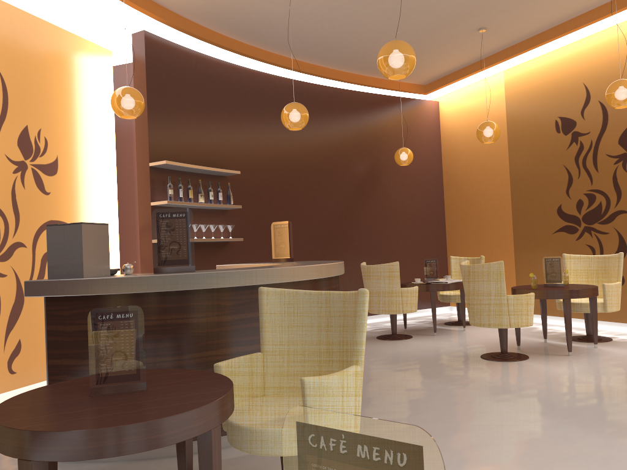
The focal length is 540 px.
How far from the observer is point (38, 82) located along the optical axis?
5688mm

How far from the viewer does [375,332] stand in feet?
25.3

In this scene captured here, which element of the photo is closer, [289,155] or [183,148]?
[183,148]

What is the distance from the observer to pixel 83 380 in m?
2.36

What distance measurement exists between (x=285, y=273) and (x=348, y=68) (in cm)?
563

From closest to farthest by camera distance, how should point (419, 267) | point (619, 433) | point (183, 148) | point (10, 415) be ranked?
point (10, 415) < point (619, 433) < point (183, 148) < point (419, 267)

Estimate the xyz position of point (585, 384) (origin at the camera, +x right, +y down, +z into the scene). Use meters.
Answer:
(2.22, 1.23, 4.45)

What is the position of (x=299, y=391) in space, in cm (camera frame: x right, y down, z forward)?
(-8, 82, 284)

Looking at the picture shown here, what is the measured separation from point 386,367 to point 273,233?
5.79 ft

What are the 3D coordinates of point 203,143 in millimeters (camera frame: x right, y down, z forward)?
(-1395, -1162, 6890)

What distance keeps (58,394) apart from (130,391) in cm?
29

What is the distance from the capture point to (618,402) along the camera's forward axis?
3914 mm

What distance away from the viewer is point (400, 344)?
262 inches

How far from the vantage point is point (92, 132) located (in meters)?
6.37

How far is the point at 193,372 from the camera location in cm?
243

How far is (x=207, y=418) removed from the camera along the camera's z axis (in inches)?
74.6

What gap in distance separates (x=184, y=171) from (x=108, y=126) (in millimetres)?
1085

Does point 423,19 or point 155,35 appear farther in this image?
point 423,19

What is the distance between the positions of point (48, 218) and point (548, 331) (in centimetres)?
618

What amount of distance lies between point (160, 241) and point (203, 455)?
1.81 metres

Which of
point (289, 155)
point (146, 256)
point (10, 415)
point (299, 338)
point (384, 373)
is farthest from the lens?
point (289, 155)

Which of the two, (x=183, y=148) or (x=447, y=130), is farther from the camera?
(x=447, y=130)

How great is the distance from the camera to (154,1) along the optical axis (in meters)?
5.93
